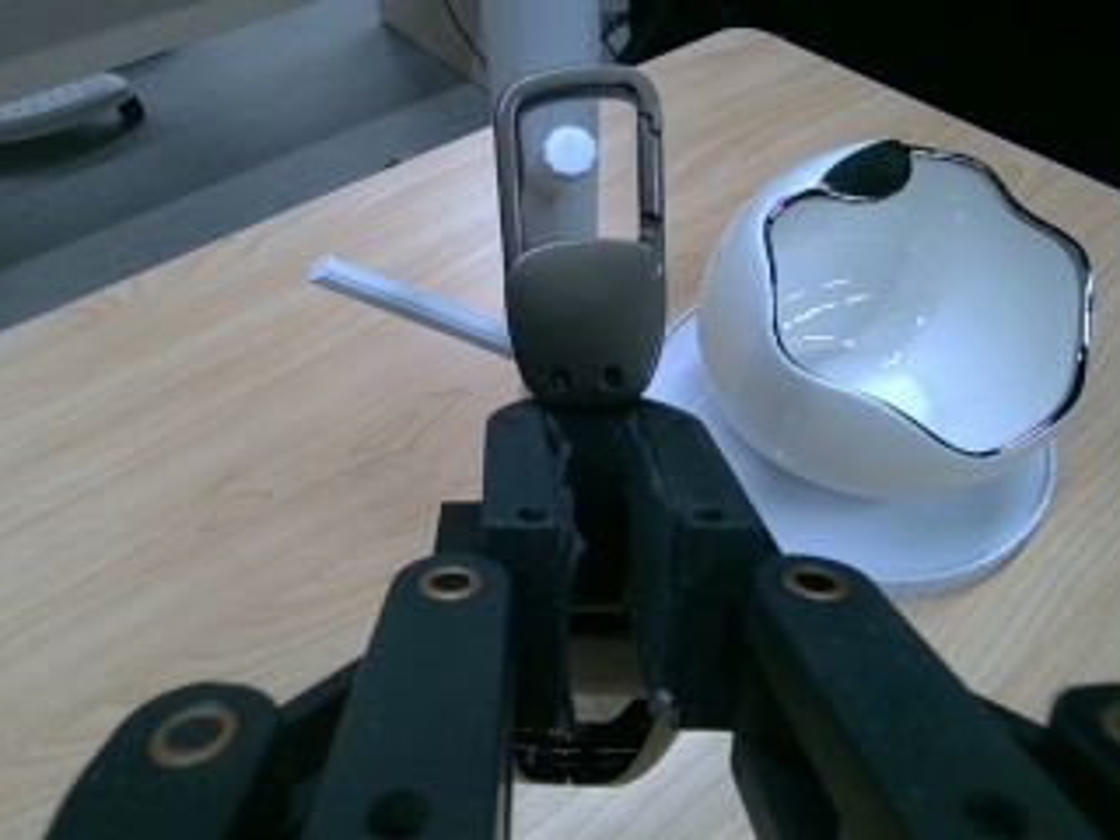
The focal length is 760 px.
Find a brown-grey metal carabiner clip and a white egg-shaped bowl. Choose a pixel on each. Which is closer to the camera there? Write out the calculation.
Brown-grey metal carabiner clip: pixel (579, 264), depth ≈ 11.0 cm
White egg-shaped bowl: pixel (904, 316), depth ≈ 32.2 cm
Compare the depths: 11.0 < 32.2
Closer to the camera: brown-grey metal carabiner clip
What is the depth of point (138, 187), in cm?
154.6
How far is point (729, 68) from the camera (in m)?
0.544
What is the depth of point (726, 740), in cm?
25.7
